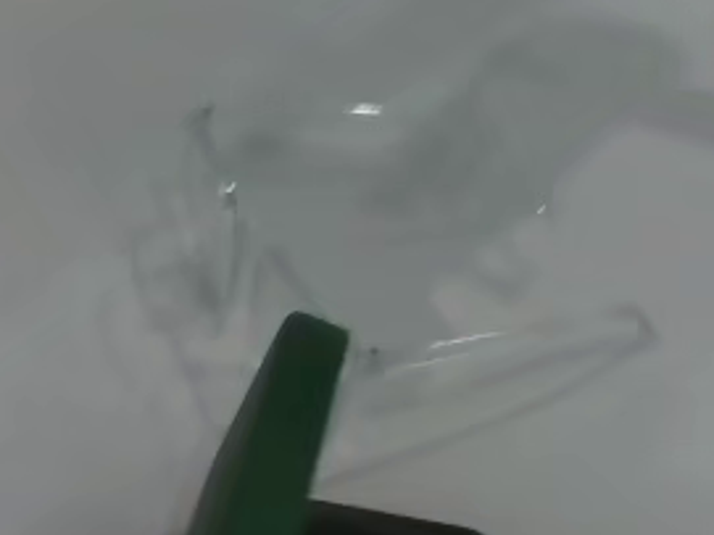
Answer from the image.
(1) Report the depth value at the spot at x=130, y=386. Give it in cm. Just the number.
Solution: 48.6
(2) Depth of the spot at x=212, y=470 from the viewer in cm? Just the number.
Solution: 45.7
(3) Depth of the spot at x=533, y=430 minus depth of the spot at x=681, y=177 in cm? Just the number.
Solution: -13.7
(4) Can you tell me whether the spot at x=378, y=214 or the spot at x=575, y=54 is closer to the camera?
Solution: spot at x=378, y=214
